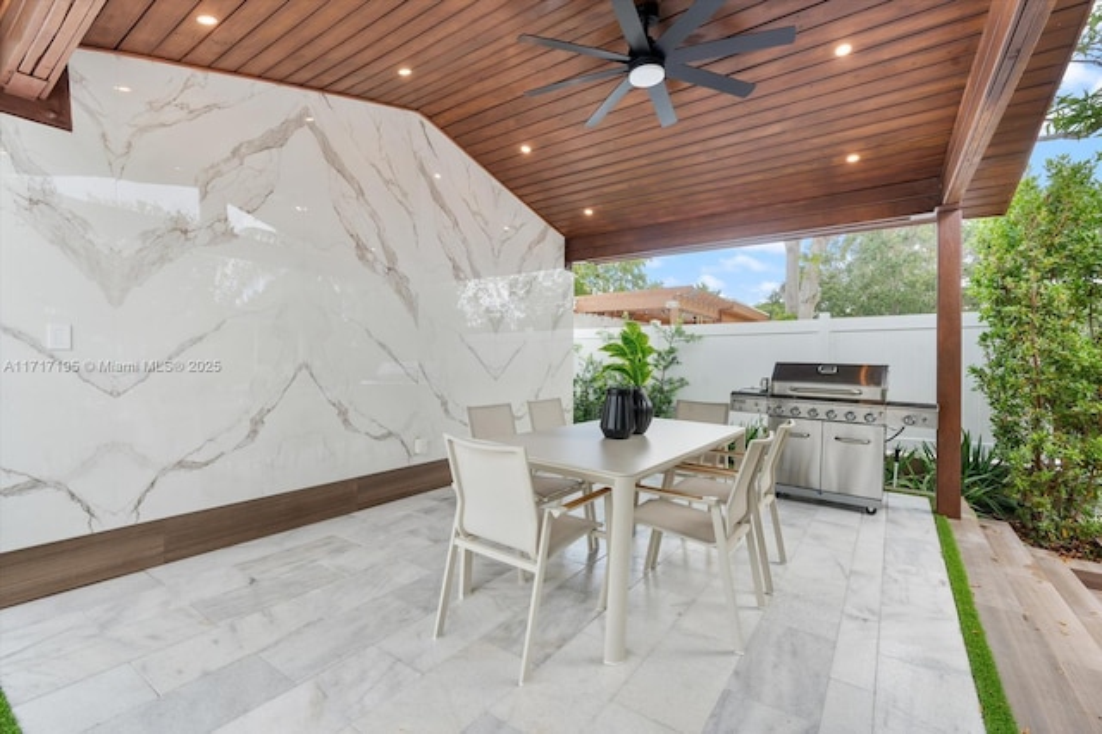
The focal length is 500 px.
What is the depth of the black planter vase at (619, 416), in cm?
277.0
